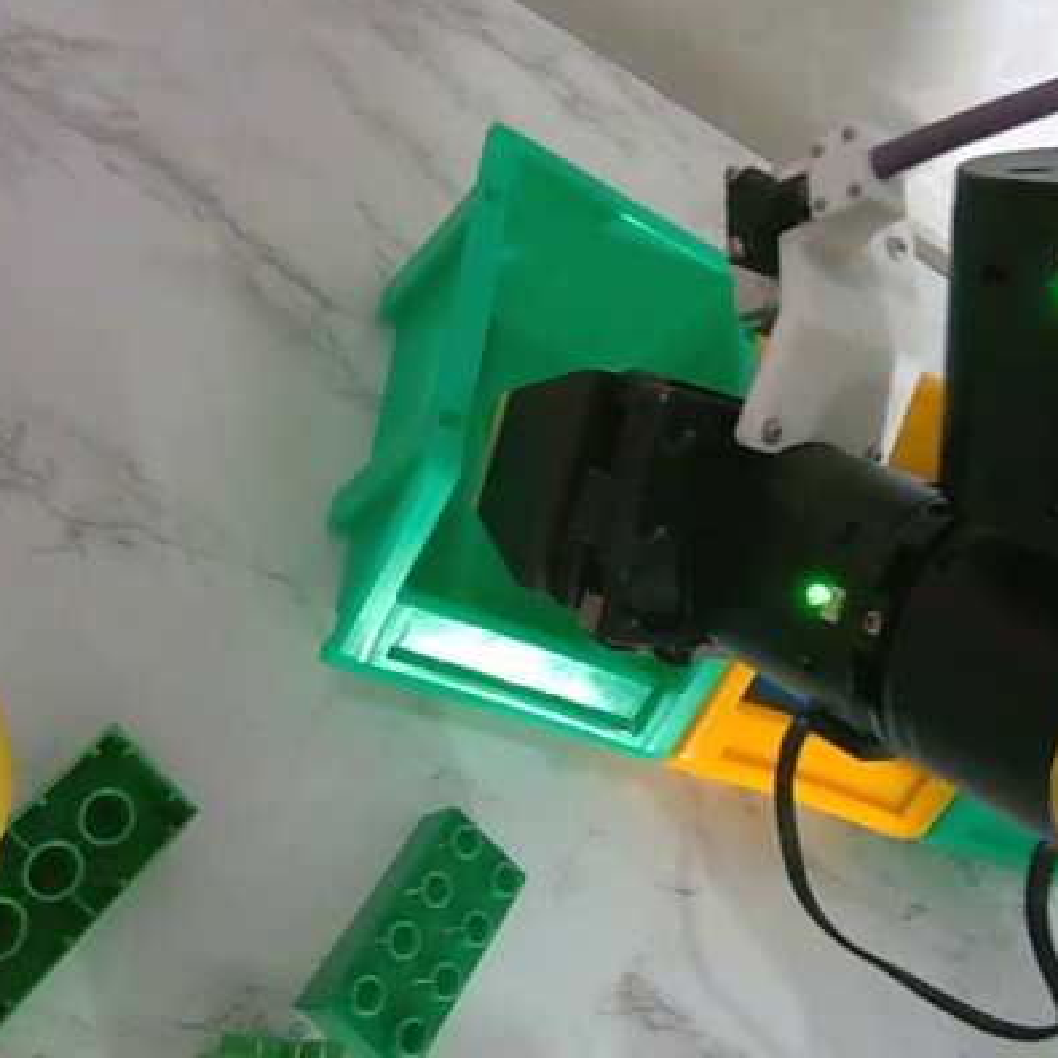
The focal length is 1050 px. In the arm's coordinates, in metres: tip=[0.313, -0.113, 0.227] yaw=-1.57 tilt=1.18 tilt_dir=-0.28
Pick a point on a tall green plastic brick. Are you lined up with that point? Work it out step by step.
Tall green plastic brick: at (397, 970)
Where the gripper would land if lowered straight down: (41, 934)
Offset right in the image ≈ 0.090 m
Offset up in the image ≈ -0.001 m
Image right, in the arm's axes = (cos(yaw), sin(yaw)) = (cos(-1.57), sin(-1.57)) = (0.001, -1.000)
Image up, in the arm's axes = (-sin(yaw), cos(yaw)) = (1.000, 0.001)
Move = offset right · image right + offset up · image up = 0.090 · (0.001, -1.000) + (-0.001) · (1.000, 0.001) = (-0.001, -0.090) m
Goal = tip + move = (0.313, -0.113) + (-0.001, -0.090) = (0.312, -0.203) m
Length of the move = √((-0.001)² + (-0.090)²) = 0.090 m
Lined up (within 0.02 m)? 0.090 ≥ 0.02, so no
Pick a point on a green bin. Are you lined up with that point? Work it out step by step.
Green bin: at (545, 279)
Where the gripper would land if lowered straight down: (41, 934)
Offset right in the image ≈ 0.124 m
Offset up in the image ≈ 0.239 m
Image right, in the arm's axes = (cos(yaw), sin(yaw)) = (cos(-1.57), sin(-1.57)) = (0.001, -1.000)
Image up, in the arm's axes = (-sin(yaw), cos(yaw)) = (1.000, 0.001)
Move = offset right · image right + offset up · image up = 0.124 · (0.001, -1.000) + 0.239 · (1.000, 0.001) = (0.239, -0.124) m
Goal = tip + move = (0.313, -0.113) + (0.239, -0.124) = (0.552, -0.237) m
Length of the move = √(0.239² + (-0.124)²) = 0.269 m
Lined up (within 0.02 m)? 0.269 ≥ 0.02, so no
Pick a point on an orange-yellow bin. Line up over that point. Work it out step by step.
Orange-yellow bin: at (890, 796)
Where the gripper would land if lowered straight down: (41, 934)
Offset right in the image ≈ 0.270 m
Offset up in the image ≈ 0.064 m
Image right, in the arm's axes = (cos(yaw), sin(yaw)) = (cos(-1.57), sin(-1.57)) = (0.001, -1.000)
Image up, in the arm's axes = (-sin(yaw), cos(yaw)) = (1.000, 0.001)
Move = offset right · image right + offset up · image up = 0.270 · (0.001, -1.000) + 0.064 · (1.000, 0.001) = (0.064, -0.270) m
Goal = tip + move = (0.313, -0.113) + (0.064, -0.270) = (0.377, -0.383) m
Length of the move = √(0.064² + (-0.270)²) = 0.277 m
Lined up already (within 0.02 m)? 0.277 ≥ 0.02, so no
